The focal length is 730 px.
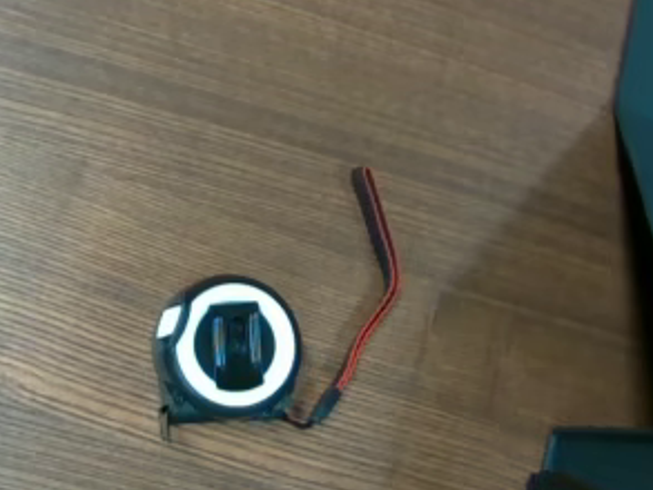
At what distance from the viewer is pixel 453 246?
1.121ft

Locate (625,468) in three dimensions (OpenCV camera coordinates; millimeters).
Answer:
(113, 87, 308)

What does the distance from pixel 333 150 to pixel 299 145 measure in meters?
0.02

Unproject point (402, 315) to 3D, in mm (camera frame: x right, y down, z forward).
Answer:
(31, 30, 325)

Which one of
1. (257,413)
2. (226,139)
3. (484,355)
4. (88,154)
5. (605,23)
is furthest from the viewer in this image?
(605,23)

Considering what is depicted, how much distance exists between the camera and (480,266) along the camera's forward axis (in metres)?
0.34

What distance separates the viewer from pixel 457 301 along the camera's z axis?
0.34 metres

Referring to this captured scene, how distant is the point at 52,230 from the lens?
0.914ft

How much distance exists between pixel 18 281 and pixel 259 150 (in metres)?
0.12

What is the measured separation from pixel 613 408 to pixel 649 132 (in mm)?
136

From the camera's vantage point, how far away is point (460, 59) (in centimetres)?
36.5

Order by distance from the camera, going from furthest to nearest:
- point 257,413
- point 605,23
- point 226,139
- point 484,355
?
point 605,23 > point 484,355 > point 226,139 > point 257,413

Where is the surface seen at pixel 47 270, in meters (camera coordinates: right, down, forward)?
(-0.111, 0.010, 0.275)

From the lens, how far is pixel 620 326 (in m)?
0.36

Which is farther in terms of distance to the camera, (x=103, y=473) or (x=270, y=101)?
(x=270, y=101)

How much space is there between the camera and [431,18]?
364mm

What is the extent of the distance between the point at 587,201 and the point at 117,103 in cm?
22.4

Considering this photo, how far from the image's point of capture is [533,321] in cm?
34.7

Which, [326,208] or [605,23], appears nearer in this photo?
[326,208]

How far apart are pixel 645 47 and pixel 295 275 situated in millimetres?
224

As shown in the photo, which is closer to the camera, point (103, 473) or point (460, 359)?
point (103, 473)

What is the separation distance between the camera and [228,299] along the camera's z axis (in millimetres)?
262

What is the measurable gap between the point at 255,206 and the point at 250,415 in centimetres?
9.3
